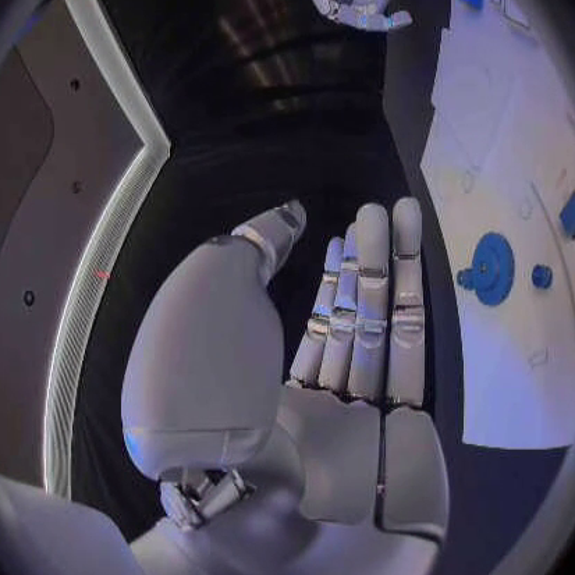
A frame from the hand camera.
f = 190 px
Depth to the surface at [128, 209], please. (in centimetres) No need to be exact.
Looks like 102 centimetres.
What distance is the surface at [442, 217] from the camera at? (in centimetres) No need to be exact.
It's about 24 centimetres away.
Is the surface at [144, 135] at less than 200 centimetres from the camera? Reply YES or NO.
YES
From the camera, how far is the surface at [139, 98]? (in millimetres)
949 millimetres from the camera.
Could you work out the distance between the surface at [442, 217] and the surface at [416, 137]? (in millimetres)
About 180 millimetres apart.
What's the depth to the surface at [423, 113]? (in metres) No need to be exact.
Looks like 0.24 metres.
